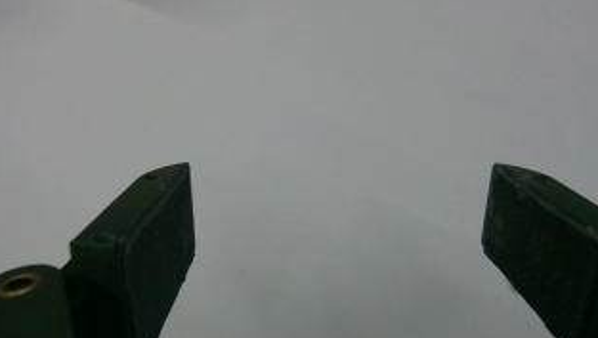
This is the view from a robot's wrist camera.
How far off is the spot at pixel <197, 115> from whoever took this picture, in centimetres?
22.4 cm.
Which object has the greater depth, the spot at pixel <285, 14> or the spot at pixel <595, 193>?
The spot at pixel <285, 14>.
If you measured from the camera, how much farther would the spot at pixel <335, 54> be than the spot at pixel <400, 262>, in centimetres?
8.4 cm.
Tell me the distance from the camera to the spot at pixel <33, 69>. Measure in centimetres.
25.6 cm.
